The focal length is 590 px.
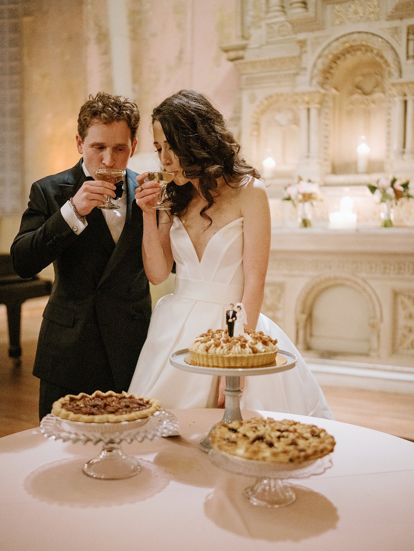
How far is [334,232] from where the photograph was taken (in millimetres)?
4902

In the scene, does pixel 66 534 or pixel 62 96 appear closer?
pixel 66 534

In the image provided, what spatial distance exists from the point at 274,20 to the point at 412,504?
5474mm

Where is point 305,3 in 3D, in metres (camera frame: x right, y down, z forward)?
(0.91, -2.51, 5.43)

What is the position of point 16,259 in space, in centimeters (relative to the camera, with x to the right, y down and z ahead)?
(-68, -6, 210)

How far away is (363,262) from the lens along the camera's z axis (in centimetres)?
496

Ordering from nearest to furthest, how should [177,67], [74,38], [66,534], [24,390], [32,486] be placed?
1. [66,534]
2. [32,486]
3. [24,390]
4. [177,67]
5. [74,38]

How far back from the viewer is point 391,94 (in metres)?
5.33

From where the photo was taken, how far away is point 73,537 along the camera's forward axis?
1.08m

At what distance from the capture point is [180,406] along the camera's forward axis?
202 cm

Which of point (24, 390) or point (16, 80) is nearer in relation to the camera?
point (24, 390)

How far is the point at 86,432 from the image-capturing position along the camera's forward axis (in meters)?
1.27

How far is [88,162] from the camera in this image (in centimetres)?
205

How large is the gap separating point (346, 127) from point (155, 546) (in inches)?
207

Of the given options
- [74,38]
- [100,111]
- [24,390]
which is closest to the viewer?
[100,111]

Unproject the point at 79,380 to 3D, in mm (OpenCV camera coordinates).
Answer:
(-457, 378, 2109)

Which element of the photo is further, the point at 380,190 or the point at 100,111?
the point at 380,190

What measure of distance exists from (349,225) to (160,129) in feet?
10.8

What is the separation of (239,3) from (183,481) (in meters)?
5.77

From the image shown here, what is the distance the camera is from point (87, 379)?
6.93 ft

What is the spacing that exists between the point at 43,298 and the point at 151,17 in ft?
13.9

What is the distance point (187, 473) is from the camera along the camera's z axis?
4.45ft

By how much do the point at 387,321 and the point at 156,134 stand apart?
3.29 m
